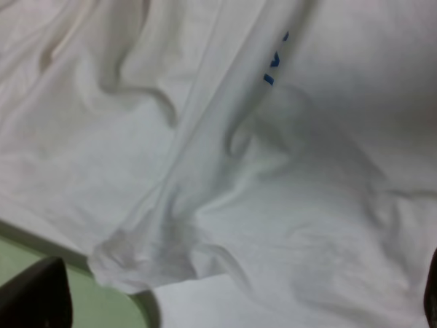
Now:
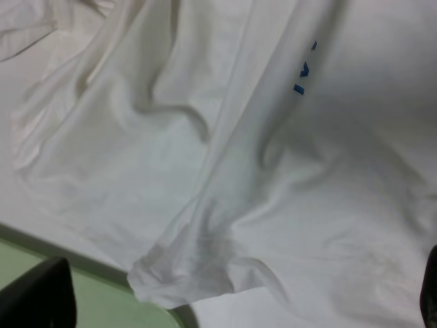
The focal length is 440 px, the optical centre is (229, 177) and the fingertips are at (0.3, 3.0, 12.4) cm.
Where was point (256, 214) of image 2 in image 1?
[220, 201]
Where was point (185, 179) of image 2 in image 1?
[150, 164]
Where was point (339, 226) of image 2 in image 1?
[302, 216]
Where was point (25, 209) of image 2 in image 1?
out of view
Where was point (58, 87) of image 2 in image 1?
[21, 59]
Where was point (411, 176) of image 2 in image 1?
[373, 172]
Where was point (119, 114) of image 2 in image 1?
[84, 92]
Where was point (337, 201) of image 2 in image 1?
[300, 192]
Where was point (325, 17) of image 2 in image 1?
[298, 9]
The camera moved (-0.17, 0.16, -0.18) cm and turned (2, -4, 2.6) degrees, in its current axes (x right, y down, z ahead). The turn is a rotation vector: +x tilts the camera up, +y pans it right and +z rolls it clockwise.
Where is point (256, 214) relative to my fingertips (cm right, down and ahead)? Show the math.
Same point in image 1: (220, 201)
Lens distortion: small
Corrected for the turn = (220, 201) rotated by (-2, 4, -2.6) degrees = (252, 216)
Disparity in x = 252 − 256 = -4 px, too small to triangulate
Estimated depth ≈ 28.2 cm
Right of the camera = (x − centre x) × depth / focal length = (256 − 229) × 28.2 / 440 = 1.7 cm
Down from the camera = (y − centre y) × depth / focal length = (214 − 177) × 28.2 / 440 = 2.4 cm
Offset = (right, down, depth) − fingertips = (1.7, 2.4, 28.2) − (0.3, 3.0, 12.4) = (1.4, -0.6, 15.8) cm
Is that point where the fingertips would close? no
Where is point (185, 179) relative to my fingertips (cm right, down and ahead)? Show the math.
Same point in image 1: (150, 164)
Lens distortion: small
Corrected for the turn = (150, 164) rotated by (-2, 4, -2.6) degrees = (181, 182)
Disparity in x = 181 − 185 = -4 px, too small to triangulate
Estimated depth ≈ 29.8 cm
Right of the camera = (x − centre x) × depth / focal length = (185 − 229) × 29.8 / 440 = -3.0 cm
Down from the camera = (y − centre y) × depth / focal length = (179 − 177) × 29.8 / 440 = 0.1 cm
Offset = (right, down, depth) − fingertips = (-3.0, 0.1, 29.8) − (0.3, 3.0, 12.4) = (-3.3, -2.9, 17.4) cm
Is that point where the fingertips would close? no
